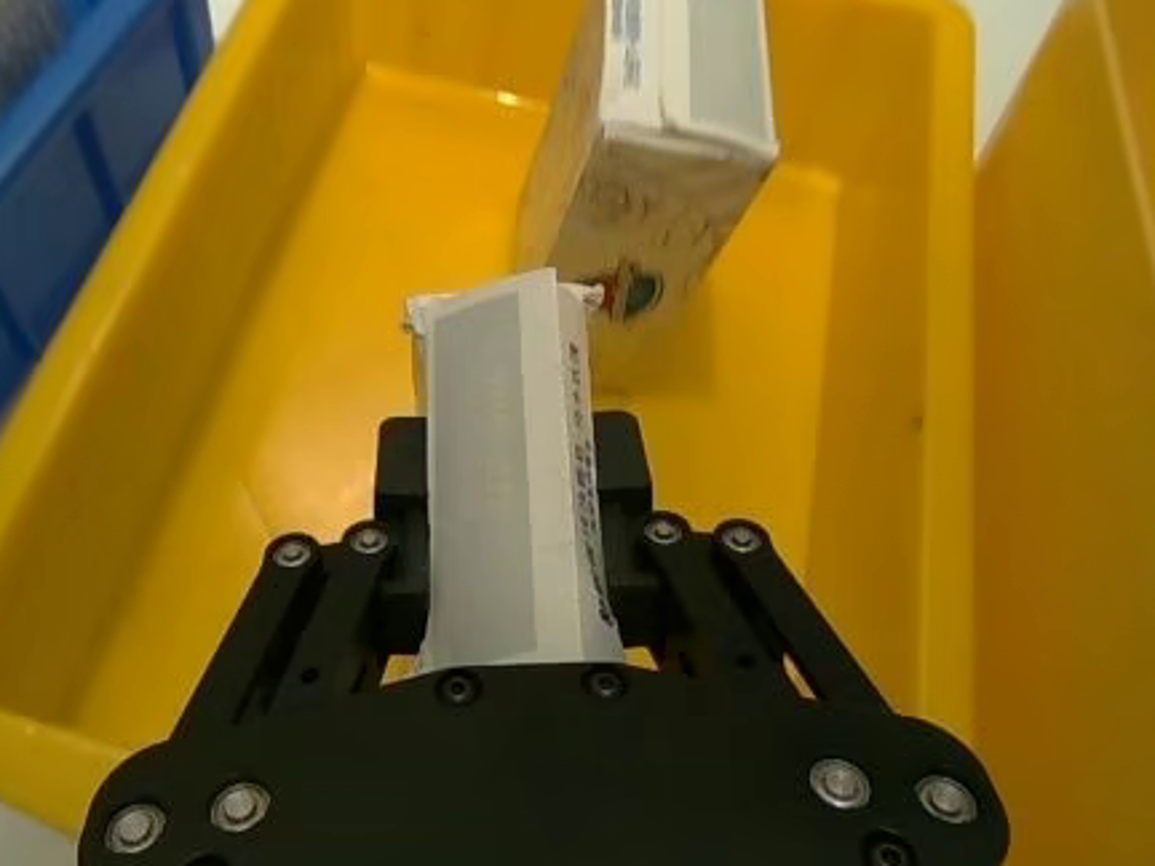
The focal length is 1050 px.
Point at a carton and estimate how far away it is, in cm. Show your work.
Location: (495, 410)
Edge pixels: (426, 473), (597, 464)
Apparent size = sqrt((597 - 426)^2 + (473 - 464)^2) = 171 px
Real size ≈ 2.5 cm
Depth = focal length * real size / apparent size = 1050 * 2.5 / 171 = 15.4 cm
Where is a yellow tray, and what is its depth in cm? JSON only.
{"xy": [100, 495], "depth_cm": 21.8}
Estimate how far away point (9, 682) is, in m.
0.195
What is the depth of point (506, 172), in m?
0.312
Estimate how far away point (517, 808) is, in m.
0.104
